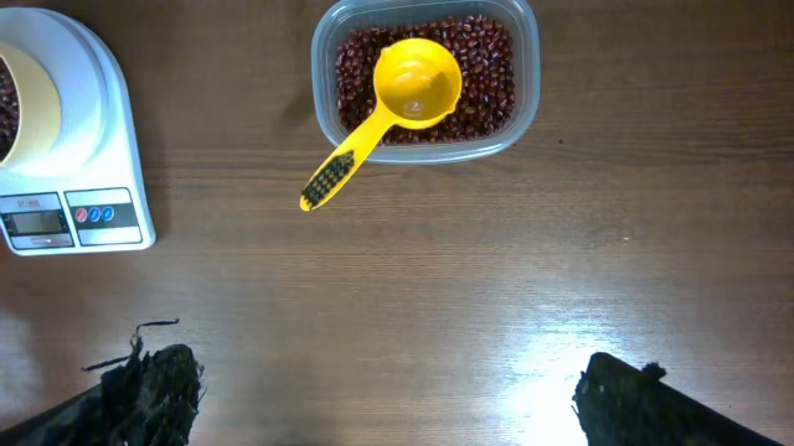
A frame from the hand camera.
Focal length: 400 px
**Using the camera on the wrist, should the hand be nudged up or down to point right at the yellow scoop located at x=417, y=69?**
Needs to go up.

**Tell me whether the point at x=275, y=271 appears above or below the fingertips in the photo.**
In the photo, the point at x=275, y=271 is above the fingertips.

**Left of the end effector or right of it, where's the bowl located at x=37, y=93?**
Left for the bowl located at x=37, y=93.

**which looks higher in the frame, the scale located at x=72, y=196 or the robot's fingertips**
The scale located at x=72, y=196 is higher in the frame.

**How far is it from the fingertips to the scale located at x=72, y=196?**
Estimated at 0.424 meters.

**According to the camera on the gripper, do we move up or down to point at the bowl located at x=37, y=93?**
Direction: up.

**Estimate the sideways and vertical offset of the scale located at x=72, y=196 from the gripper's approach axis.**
Move the gripper 0.309 meters left and 0.065 meters down.

